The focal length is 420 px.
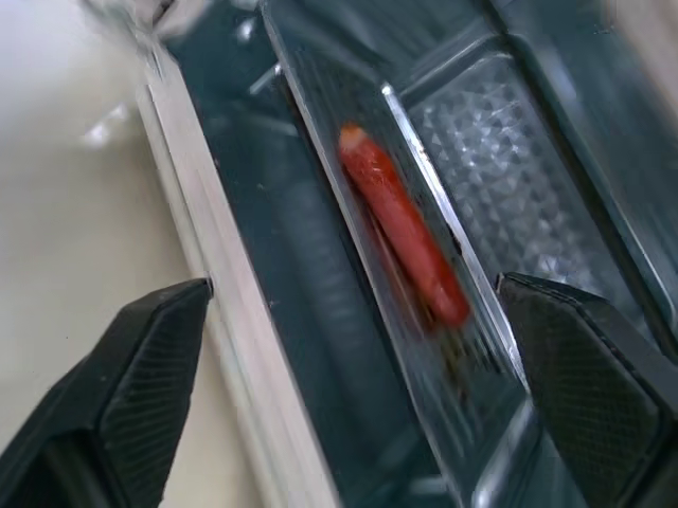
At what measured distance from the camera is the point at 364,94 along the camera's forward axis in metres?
0.248

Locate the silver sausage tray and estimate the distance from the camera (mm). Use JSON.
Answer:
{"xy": [493, 138], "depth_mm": 262}

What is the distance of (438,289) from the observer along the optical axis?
18.8 cm

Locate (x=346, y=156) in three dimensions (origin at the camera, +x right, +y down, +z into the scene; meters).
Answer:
(0.006, -0.041, 0.174)

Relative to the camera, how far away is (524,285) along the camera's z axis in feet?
0.300

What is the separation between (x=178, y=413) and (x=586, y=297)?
3.11 inches

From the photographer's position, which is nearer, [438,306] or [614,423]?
[614,423]

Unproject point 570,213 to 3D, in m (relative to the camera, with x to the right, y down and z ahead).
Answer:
(0.140, -0.024, 0.244)

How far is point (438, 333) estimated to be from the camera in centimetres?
19.4

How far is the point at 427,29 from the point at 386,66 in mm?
32

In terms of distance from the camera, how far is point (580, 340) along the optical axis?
6.9cm

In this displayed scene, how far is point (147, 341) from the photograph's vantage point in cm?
6.8

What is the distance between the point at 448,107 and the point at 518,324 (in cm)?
21.3

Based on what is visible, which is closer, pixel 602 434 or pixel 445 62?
pixel 602 434

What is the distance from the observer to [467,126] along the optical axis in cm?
26.8

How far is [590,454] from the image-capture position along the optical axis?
0.068 metres

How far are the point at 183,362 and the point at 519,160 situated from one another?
0.786ft
